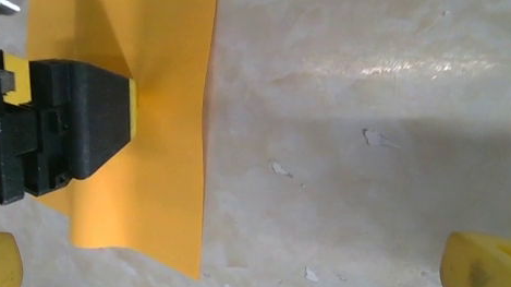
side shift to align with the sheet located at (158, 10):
4cm left
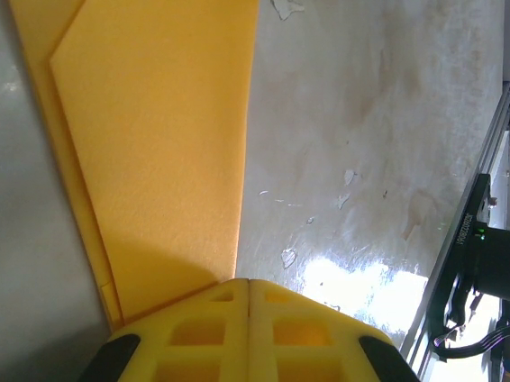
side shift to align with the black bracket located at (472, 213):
22cm right
